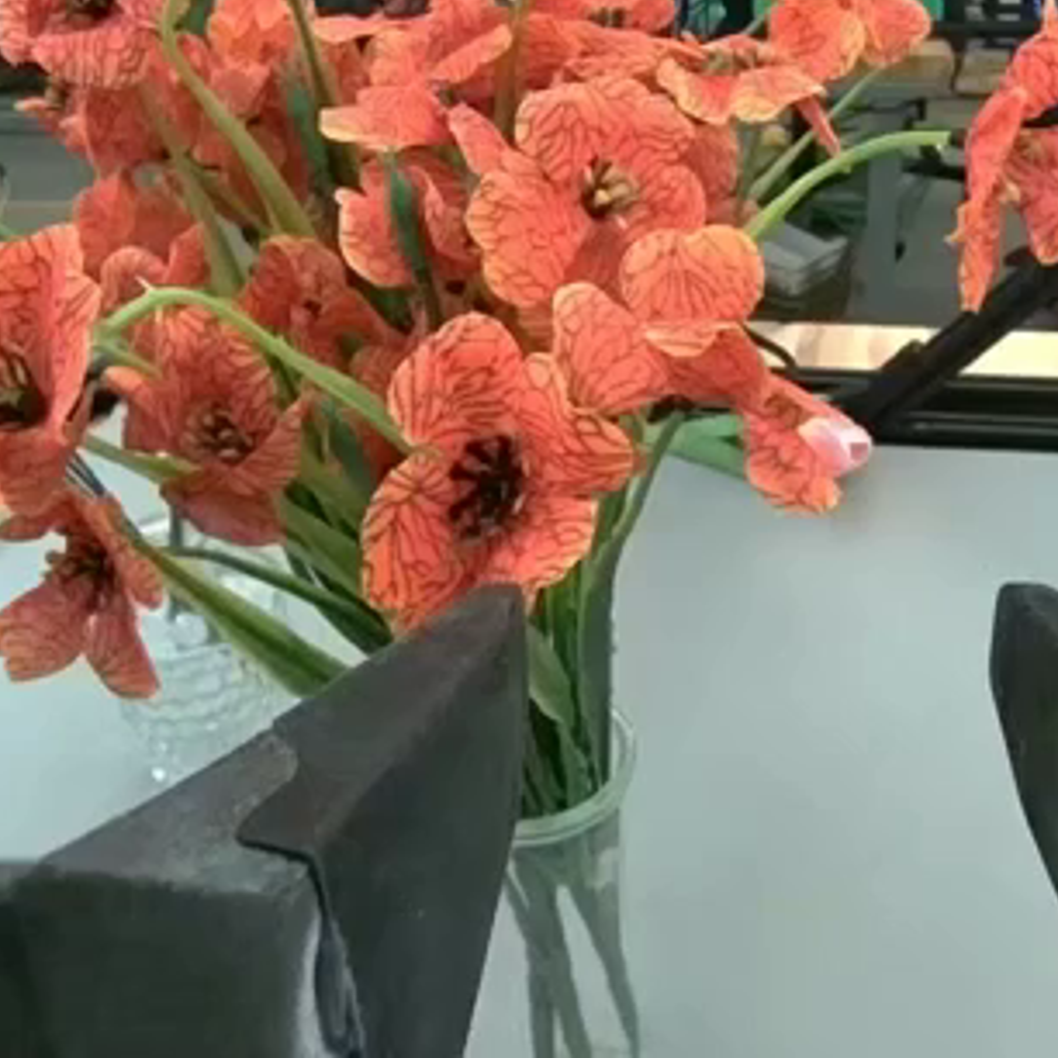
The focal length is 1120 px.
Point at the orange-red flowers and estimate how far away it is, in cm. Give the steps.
Location: (478, 333)
Edge pixels: (392, 619), (555, 358)
Size in pixels = sqrt((555 - 392)**2 + (619 - 358)**2) = 308 px
Actual size ~ 3.3 cm
Depth = focal length * actual size / size in pixels = 1120 * 3.3 / 308 = 12.0 cm
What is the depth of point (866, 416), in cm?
65.2
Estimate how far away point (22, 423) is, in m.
0.123
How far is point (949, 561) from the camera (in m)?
0.549
